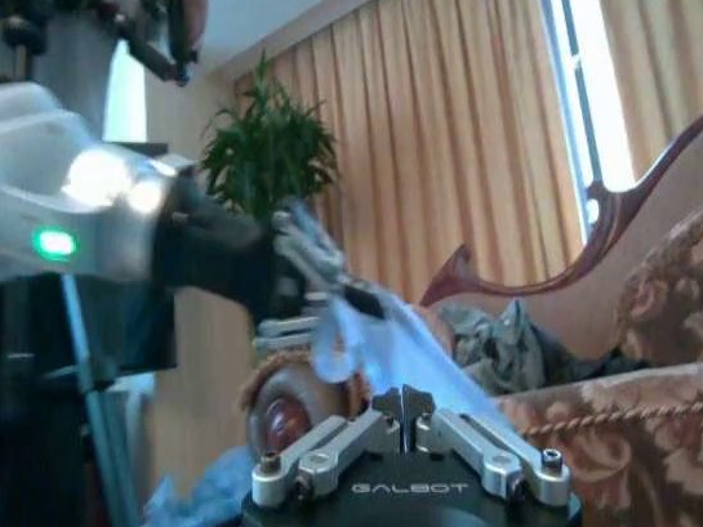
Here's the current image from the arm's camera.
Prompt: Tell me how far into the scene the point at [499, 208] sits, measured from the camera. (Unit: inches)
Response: Maybe 96.4 in.

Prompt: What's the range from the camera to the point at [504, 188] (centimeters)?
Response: Depth: 243.0 cm.

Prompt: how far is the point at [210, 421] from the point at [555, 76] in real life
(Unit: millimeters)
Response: roughly 2572 mm

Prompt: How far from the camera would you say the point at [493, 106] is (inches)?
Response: Somewhere near 96.7 in.

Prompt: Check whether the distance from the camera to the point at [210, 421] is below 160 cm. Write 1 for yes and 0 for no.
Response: 0

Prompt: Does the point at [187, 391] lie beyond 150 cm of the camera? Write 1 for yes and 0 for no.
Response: 1

